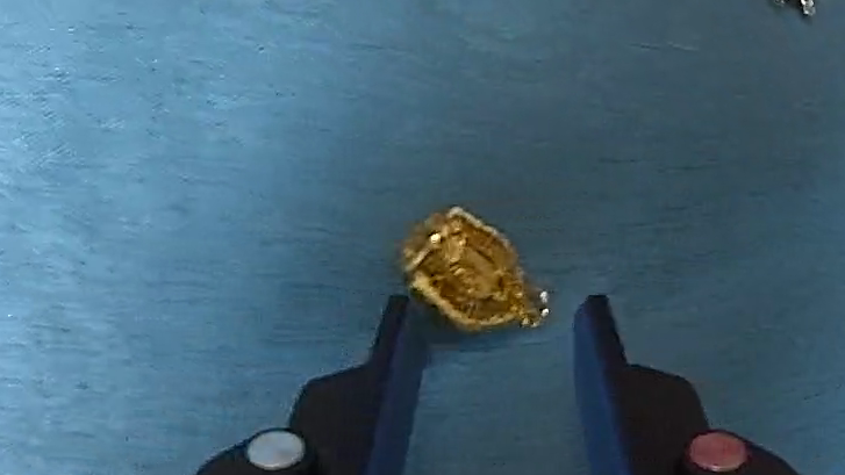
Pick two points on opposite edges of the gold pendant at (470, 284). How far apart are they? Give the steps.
Actual span ≈ 1.8 cm
Edge pixels: (445, 319), (505, 237)
Span in pixels = √((505 − 445)² + (319 − 237)²) = 102 px
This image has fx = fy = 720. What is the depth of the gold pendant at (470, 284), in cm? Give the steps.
Depth = focal length × actual span / span in pixels = 720 × 1.8 / 102 = 12.7 cm
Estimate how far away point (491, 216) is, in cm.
13.3
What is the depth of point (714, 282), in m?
0.147
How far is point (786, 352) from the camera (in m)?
0.151
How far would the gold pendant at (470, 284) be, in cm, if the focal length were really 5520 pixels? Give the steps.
Depth = focal length × actual span / span in pixels = 5520 × 1.8 / 102 = 97.4 cm
